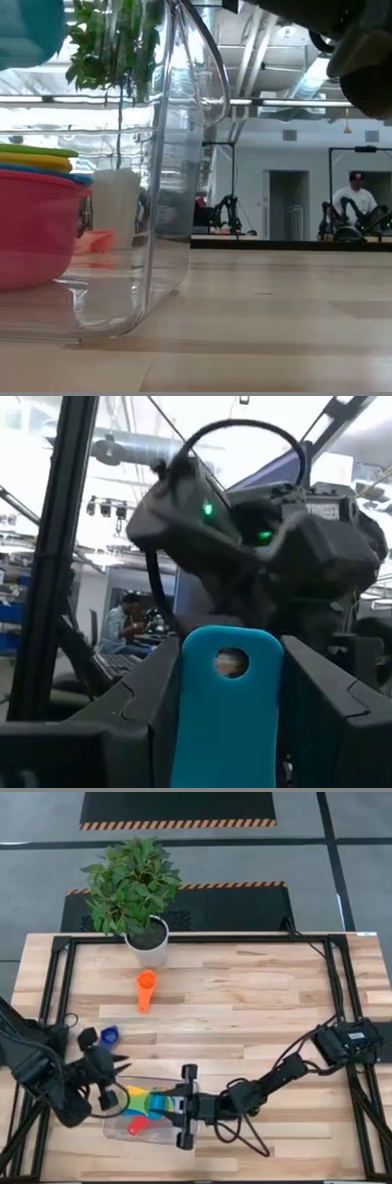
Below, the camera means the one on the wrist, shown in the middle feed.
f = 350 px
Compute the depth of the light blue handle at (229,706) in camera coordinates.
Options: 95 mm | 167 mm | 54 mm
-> 95 mm
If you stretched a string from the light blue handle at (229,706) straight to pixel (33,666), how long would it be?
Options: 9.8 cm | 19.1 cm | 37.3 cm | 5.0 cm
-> 37.3 cm
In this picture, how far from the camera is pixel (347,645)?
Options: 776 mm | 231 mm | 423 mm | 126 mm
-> 231 mm
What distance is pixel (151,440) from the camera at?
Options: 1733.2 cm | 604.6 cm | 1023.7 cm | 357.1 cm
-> 357.1 cm
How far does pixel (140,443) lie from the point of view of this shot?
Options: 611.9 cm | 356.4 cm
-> 356.4 cm
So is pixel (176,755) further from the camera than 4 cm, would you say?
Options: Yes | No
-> Yes
